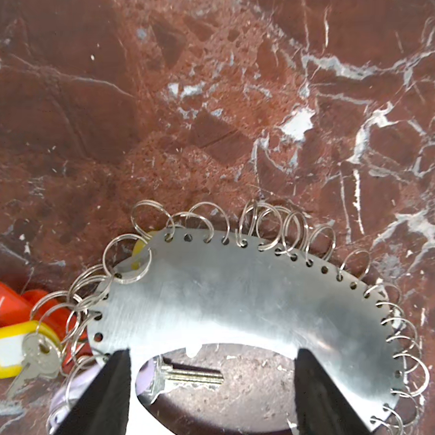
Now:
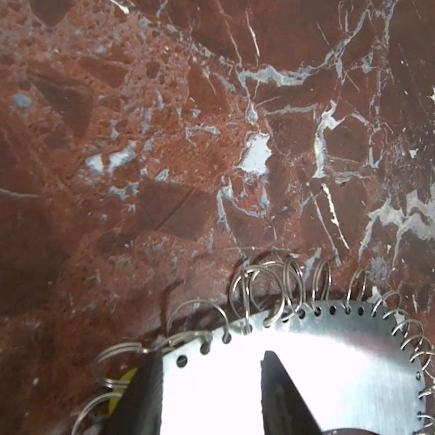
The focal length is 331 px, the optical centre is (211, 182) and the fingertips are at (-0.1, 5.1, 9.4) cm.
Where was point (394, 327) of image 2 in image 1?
[386, 318]
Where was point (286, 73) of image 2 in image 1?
[349, 66]
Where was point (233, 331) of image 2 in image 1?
[231, 238]
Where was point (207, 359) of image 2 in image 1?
[205, 246]
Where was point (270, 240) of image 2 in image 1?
[289, 194]
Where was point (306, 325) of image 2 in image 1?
[295, 267]
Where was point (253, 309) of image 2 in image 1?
[254, 233]
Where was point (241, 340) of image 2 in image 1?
[236, 247]
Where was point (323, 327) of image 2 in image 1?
[311, 277]
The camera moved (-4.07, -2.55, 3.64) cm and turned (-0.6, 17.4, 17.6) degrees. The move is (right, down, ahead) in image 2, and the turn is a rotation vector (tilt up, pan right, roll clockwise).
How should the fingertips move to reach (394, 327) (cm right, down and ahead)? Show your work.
Same point in image 1: (386, 318)
Lens distortion: small
Corrected for the turn = (386, 318) rotated by (0.6, -17.4, -17.6) degrees = (300, 261)
Disparity in x = 300 - 394 = -94 px
Pixels from centre = 300 - 211 = 89 px
Depth = (focal length * move right - pixels from centre * move ahead) / disparity = (331 * (-4.07) - 89 * 3.64) / (-94) = (-1347.17 - 323.96) / (-94) = -1671.13 / (-94) = 17.8 cm
Right of the camera: about 9.9 cm
Down from the camera: about 7.3 cm
From the fingertips = (right, down, depth) - fingertips = (9.9, 7.3, 17.8) - (-0.1, 5.1, 9.4) = (10.0, 2.2, 8.4) cm
Would closing now pinch that exact spot? no
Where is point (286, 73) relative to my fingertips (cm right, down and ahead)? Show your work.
Same point in image 1: (349, 66)
Lens distortion: small
Corrected for the turn = (349, 66) rotated by (0.6, -17.4, -17.6) degrees = (204, 49)
Disparity in x = 204 - 286 = -82 px
Pixels from centre = 204 - 211 = -7 px
Depth = (focal length * move right - pixels from centre * move ahead) / disparity = (331 * (-4.07) - (-7) * 3.64) / (-82) = (-1347.17 - (-25.48)) / (-82) = -1321.69 / (-82) = 16.1 cm
Right of the camera: about 3.6 cm
Down from the camera: about -5.0 cm
From the fingertips = (right, down, depth) - fingertips = (3.6, -5.0, 16.1) - (-0.1, 5.1, 9.4) = (3.7, -10.1, 6.7) cm
Would closing now pinch that exact spot? no
